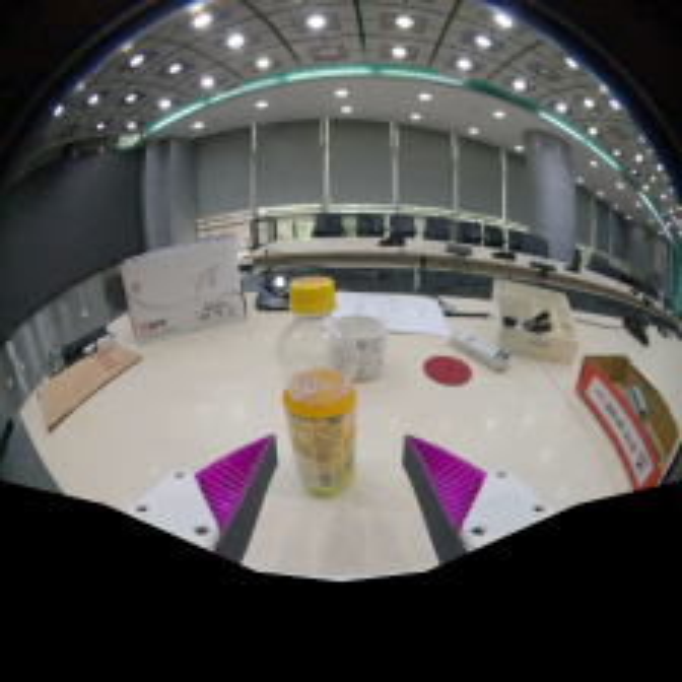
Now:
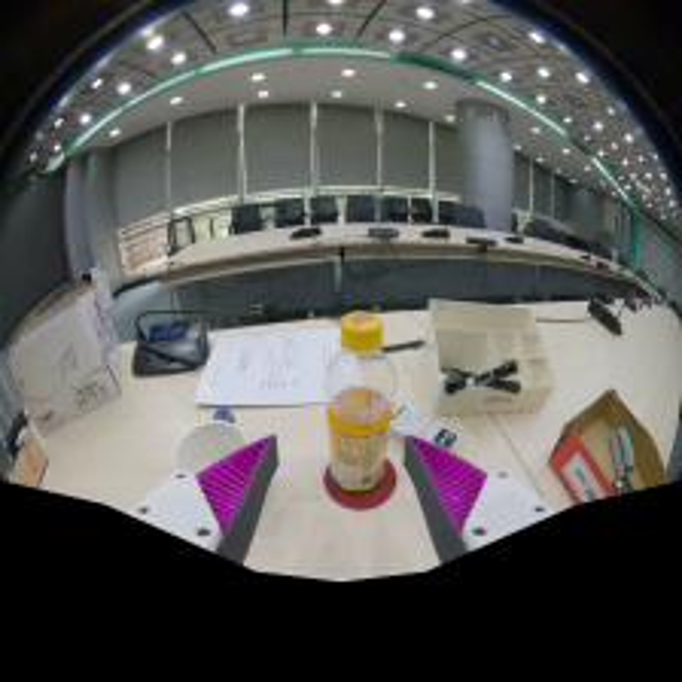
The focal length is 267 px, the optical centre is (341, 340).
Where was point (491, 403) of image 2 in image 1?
[534, 346]
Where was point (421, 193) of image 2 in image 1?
[494, 221]
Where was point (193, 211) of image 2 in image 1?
[276, 213]
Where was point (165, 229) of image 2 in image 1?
[248, 226]
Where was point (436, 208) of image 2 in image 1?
[507, 237]
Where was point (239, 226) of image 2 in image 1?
[323, 232]
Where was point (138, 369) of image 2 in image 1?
[264, 305]
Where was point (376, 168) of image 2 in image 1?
[452, 192]
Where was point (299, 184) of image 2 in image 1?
[381, 200]
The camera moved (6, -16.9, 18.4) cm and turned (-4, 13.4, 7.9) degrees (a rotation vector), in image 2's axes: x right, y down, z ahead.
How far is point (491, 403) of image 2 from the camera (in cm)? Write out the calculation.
Same point in image 1: (534, 346)
Lens distortion: too large to triangulate
Depth by eye: about 35.6 cm
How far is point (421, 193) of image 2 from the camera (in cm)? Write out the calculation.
Same point in image 1: (494, 221)
Lens distortion: too large to triangulate
Depth by eye: about 516.9 cm
